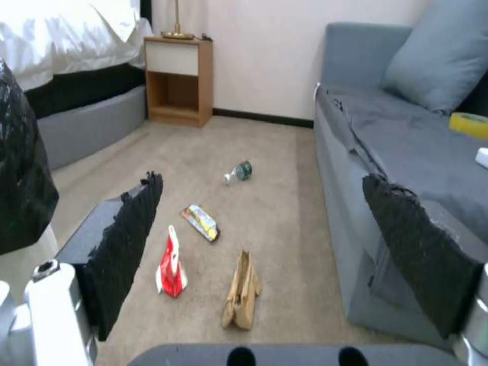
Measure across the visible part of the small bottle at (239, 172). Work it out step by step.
Real size ≈ 15.2 cm
Opposite edges: (223, 181), (251, 167)
Size in pixels = sqrt((251 - 223)^2 + (181 - 167)^2) = 31 px
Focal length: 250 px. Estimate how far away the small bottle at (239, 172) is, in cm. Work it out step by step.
Distance = focal length * real size / size in pixels = 250 * 15.2 / 31 = 122.6 cm
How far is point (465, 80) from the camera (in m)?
0.981
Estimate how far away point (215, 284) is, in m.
0.712
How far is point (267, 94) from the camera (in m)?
1.952
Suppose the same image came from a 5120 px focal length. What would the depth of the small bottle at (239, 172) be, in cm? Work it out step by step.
Distance = focal length * real size / size in pixels = 5120 * 15.2 / 31 = 2510.5 cm
